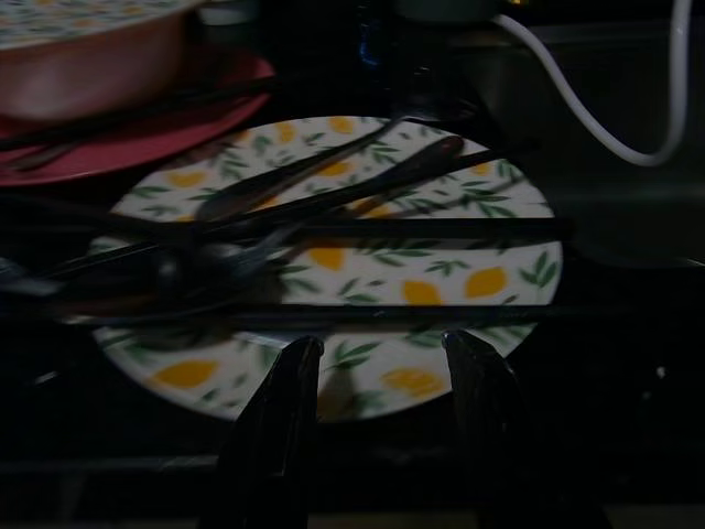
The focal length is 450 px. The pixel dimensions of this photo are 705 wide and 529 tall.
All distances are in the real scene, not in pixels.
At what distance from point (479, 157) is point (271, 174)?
0.349ft

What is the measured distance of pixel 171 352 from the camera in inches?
5.89

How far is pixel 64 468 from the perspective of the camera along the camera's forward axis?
0.407 ft

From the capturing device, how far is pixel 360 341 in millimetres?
153

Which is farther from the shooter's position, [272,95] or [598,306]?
[272,95]

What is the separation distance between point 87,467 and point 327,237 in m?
0.113

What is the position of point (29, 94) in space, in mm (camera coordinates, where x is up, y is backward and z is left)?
(93, -245, 180)

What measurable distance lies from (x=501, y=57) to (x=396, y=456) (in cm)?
46.1

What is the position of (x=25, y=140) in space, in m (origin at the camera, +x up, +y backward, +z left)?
(0.072, -0.261, 0.193)

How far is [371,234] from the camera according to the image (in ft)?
0.618

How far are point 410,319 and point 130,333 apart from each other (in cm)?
9.7

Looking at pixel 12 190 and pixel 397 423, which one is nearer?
pixel 397 423

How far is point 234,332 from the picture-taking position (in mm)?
156

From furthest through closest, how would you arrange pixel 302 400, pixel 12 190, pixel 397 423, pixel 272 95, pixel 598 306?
pixel 272 95
pixel 12 190
pixel 598 306
pixel 397 423
pixel 302 400

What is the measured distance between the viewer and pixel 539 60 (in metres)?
0.474

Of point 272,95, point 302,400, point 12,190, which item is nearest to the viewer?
point 302,400

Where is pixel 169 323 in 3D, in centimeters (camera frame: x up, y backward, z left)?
(-2.1, -15.6, 6.6)

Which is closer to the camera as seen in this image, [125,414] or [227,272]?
[125,414]

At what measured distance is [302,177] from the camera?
226 millimetres

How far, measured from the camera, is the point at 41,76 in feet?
0.780

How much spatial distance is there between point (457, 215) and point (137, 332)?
13.7 cm

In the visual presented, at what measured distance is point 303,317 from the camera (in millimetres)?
155

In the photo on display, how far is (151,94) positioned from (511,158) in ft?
0.736
